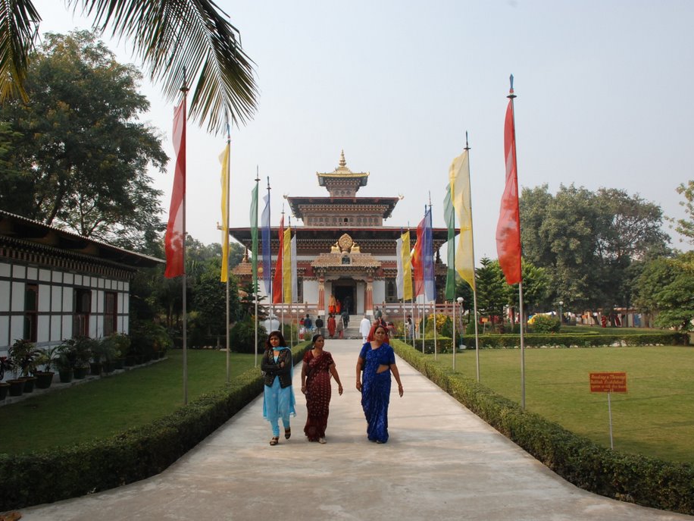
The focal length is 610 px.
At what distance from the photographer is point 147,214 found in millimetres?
28493

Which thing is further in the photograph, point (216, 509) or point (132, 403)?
point (132, 403)

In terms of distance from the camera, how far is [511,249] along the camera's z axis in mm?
10155

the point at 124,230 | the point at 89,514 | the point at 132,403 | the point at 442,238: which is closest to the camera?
the point at 89,514

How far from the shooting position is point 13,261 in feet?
47.5

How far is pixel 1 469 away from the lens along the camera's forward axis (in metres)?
5.57

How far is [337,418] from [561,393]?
594 centimetres

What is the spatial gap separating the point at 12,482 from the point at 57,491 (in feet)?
1.43

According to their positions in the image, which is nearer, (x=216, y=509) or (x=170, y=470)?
(x=216, y=509)

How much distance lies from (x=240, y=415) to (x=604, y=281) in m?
52.0

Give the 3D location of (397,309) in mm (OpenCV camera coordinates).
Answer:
(3347, 3274, 40321)

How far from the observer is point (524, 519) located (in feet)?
16.7

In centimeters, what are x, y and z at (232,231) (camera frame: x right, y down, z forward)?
(-876, -221, 4663)

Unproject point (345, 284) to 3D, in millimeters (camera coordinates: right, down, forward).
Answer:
(-137, 1778, 44437)

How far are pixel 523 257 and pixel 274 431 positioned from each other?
52.7 meters

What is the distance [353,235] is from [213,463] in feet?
131

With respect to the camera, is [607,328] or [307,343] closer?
[307,343]

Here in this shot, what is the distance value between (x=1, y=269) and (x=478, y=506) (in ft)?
41.4

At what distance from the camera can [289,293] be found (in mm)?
21854

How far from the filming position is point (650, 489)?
5600mm

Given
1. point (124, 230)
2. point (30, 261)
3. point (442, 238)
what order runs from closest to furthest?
1. point (30, 261)
2. point (124, 230)
3. point (442, 238)

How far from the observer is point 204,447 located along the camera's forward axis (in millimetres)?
8222

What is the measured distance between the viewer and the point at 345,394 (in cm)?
1370
